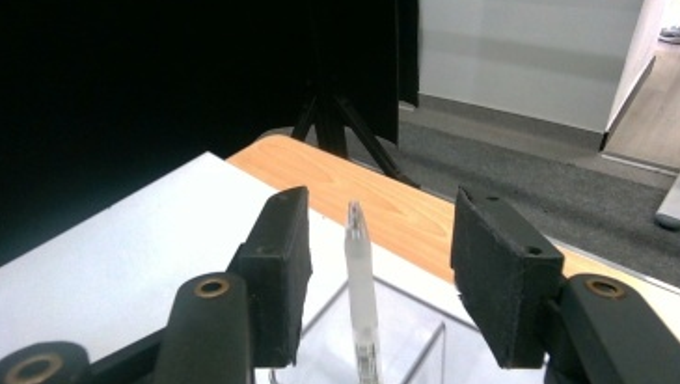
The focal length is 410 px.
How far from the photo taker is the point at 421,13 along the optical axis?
1.59 metres

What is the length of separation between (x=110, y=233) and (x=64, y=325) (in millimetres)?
100

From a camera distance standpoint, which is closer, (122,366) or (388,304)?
(122,366)

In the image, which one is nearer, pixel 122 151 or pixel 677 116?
pixel 122 151

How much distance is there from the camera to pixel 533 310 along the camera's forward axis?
7.3 cm

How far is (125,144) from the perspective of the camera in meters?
0.88

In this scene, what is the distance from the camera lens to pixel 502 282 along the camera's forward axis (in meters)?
0.08

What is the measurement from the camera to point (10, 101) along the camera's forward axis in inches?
27.09

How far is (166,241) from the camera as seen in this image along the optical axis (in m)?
0.37

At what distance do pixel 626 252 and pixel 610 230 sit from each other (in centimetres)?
8.7

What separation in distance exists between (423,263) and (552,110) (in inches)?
53.97

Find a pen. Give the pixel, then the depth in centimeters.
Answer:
[362, 310], 17.0 centimeters

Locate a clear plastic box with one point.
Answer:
(418,347)

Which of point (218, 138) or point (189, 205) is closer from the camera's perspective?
point (189, 205)

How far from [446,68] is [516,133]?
1.271 ft

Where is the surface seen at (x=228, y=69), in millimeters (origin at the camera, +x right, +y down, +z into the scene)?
(-287, -314, 1049)

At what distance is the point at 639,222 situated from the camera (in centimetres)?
114.9

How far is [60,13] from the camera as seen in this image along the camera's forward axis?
713 millimetres

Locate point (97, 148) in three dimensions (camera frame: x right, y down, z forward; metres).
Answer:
(-0.491, -0.089, 0.826)
